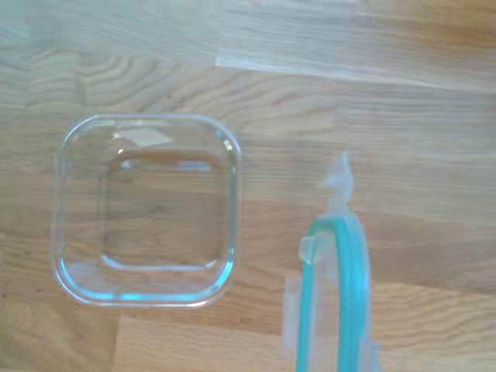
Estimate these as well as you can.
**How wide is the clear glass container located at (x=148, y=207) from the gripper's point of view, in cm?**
Around 14.8 cm.

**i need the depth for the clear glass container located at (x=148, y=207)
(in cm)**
Around 37.0 cm.

